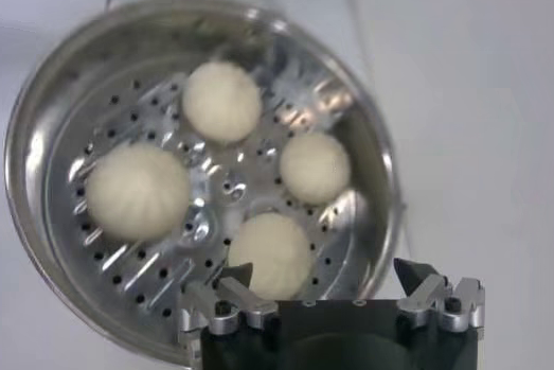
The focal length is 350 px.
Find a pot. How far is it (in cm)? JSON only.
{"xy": [35, 136], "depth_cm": 23.3}
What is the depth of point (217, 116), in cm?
31.4
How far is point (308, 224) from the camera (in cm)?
34.2
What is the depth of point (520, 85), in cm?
43.6
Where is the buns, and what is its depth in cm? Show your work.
Location: (270, 254)
Edges: (244, 222), (302, 287)
Apparent size = √((302 − 244)² + (287 − 222)²) = 87 px
True size ≈ 7.0 cm
Distance from the camera = focal length × true size ÷ apparent size = 350 × 7.0 ÷ 87 = 28.2 cm
